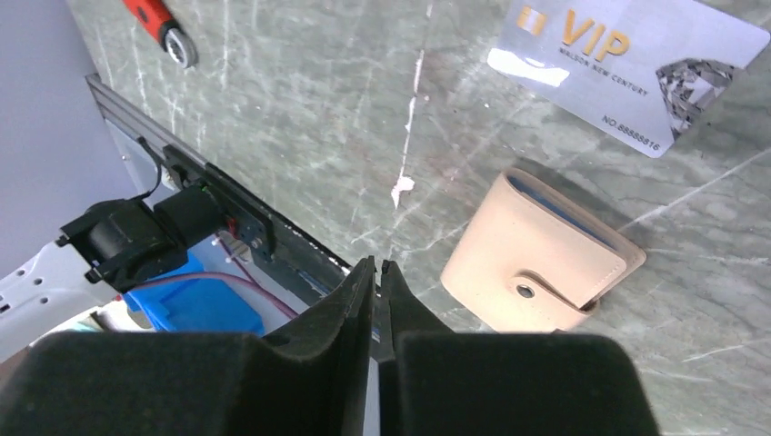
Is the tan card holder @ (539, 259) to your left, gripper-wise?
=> no
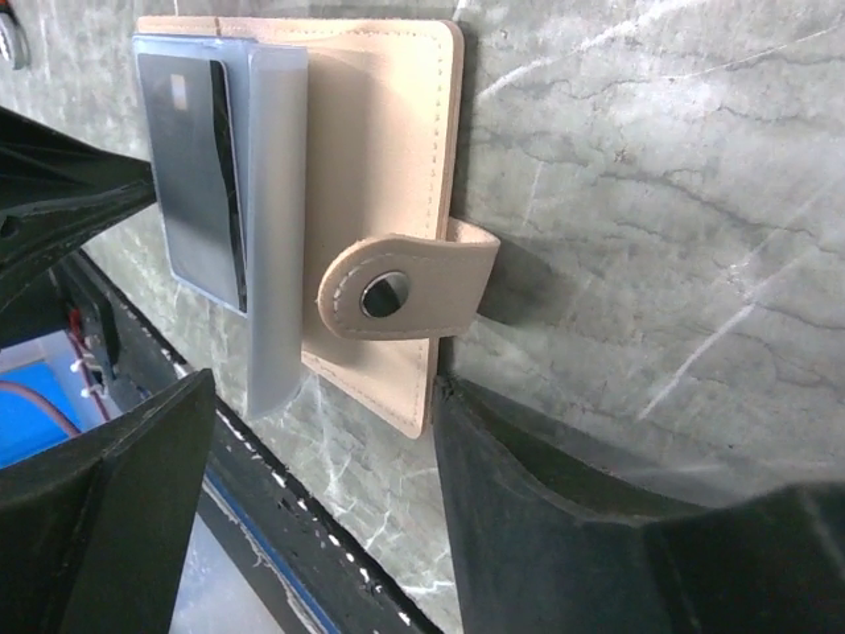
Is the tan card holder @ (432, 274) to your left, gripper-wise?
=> no
